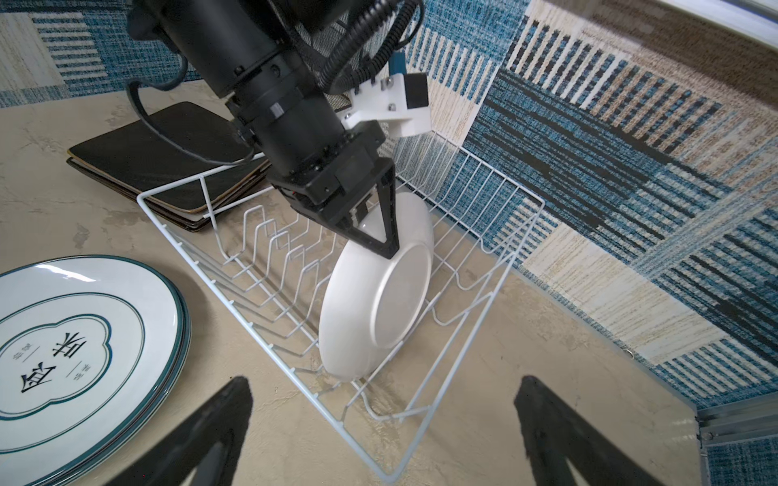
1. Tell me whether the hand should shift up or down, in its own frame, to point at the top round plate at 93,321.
down
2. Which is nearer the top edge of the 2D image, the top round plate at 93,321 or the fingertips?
the top round plate at 93,321
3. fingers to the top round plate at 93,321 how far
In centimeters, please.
36 cm
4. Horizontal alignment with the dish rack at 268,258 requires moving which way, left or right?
left
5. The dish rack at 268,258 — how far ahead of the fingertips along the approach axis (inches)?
11 in
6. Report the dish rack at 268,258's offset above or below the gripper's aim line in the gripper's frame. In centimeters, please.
11 cm down
